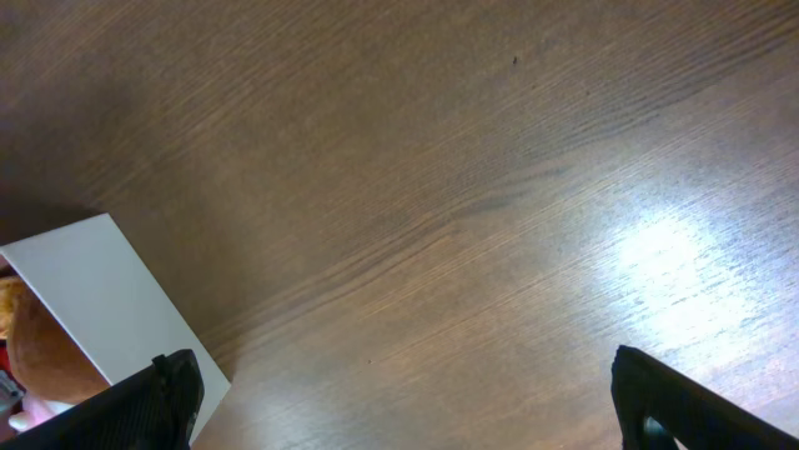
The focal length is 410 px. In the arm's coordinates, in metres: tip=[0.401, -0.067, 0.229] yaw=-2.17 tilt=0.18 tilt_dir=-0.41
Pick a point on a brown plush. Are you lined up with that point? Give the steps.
Brown plush: pixel (54, 370)
Spot straight below the gripper: (407, 193)
Error right in the image ≈ -0.264 m
Error up in the image ≈ -0.127 m
Image right, in the arm's axes = (cos(yaw), sin(yaw)) = (cos(-2.17), sin(-2.17)) = (-0.564, -0.826)
Image up, in the arm's axes = (-sin(yaw), cos(yaw)) = (0.826, -0.564)
Move = error right × image right + error up × image up = -0.264 × (-0.564, -0.826) + (-0.127) × (0.826, -0.564) = (0.044, 0.290) m
Goal = tip + move = (0.401, -0.067) + (0.044, 0.290) = (0.445, 0.223) m
Distance to move = √(0.044² + 0.290²) = 0.293 m
Lined up (within 0.02 m)? 0.293 ≥ 0.02, so no
